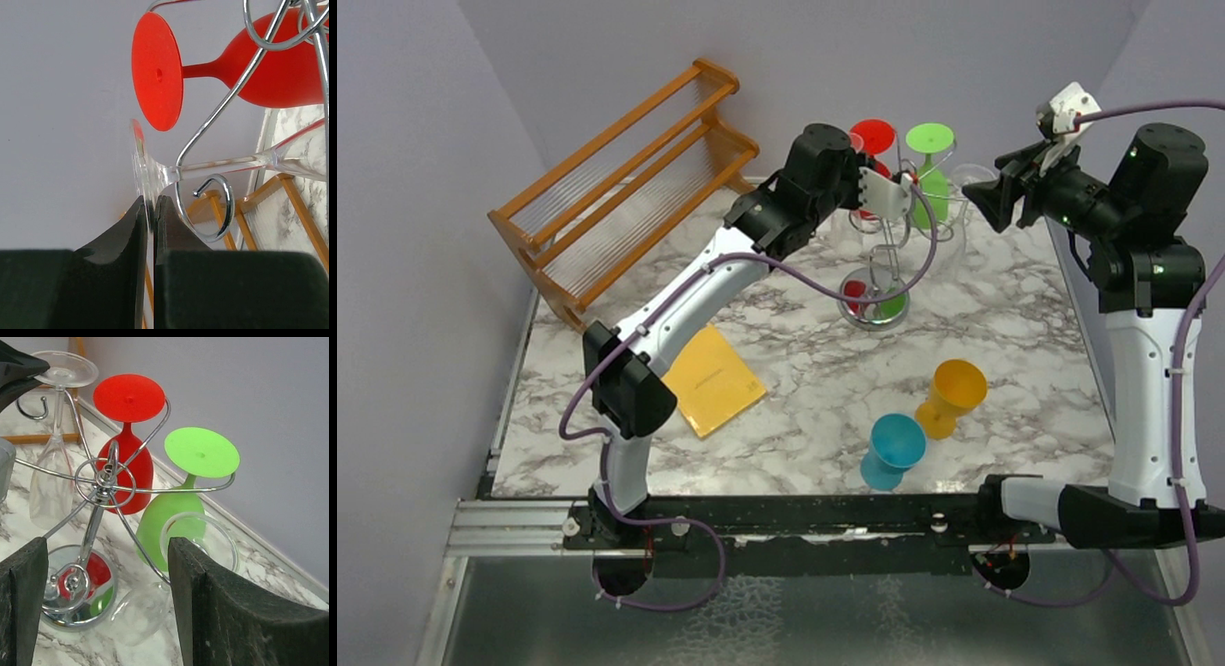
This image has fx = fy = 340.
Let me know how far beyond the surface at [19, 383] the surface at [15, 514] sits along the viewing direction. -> 33.4 centimeters
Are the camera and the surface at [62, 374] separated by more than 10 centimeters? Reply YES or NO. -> YES
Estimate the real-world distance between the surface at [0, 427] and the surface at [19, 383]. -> 48.5 centimeters
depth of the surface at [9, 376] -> 23.9 centimeters
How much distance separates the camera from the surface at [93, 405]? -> 79.5 centimeters
